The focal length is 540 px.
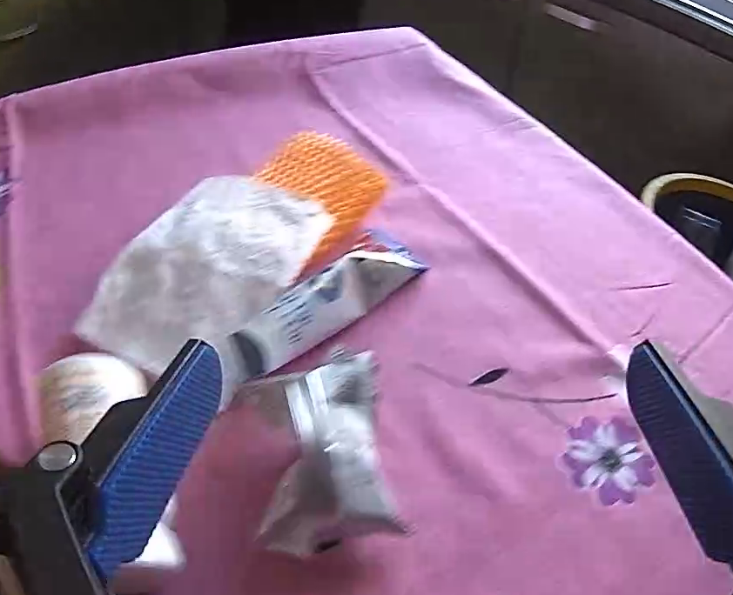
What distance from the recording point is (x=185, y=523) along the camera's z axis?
0.192 meters

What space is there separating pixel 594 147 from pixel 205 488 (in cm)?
83.0

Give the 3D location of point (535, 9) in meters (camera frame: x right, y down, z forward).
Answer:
(0.278, -0.474, 0.764)

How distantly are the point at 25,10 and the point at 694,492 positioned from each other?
1805 millimetres

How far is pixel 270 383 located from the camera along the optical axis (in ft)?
0.648

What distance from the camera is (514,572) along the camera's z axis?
0.616 ft

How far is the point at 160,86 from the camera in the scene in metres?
0.395

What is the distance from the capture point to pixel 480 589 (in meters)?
0.183

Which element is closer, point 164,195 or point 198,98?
point 164,195

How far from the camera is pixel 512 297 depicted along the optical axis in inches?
11.53

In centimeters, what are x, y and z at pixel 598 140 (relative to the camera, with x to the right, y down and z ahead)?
(38.7, -25.5, 80.8)

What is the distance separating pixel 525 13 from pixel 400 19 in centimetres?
30.2

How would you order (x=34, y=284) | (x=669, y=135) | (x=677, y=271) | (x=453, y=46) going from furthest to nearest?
(x=453, y=46) → (x=669, y=135) → (x=677, y=271) → (x=34, y=284)

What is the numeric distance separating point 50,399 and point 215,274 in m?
0.107

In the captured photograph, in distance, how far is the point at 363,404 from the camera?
201 millimetres

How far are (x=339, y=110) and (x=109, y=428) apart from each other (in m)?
0.377

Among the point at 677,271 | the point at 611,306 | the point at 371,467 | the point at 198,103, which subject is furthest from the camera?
the point at 198,103

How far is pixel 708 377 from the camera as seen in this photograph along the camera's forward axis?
0.844ft

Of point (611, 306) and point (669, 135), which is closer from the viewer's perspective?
point (611, 306)

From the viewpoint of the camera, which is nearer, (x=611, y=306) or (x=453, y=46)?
(x=611, y=306)

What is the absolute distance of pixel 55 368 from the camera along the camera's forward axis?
18.0cm

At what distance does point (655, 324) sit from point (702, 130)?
1.858ft

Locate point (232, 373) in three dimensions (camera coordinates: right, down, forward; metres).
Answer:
(-0.060, 0.035, 0.235)
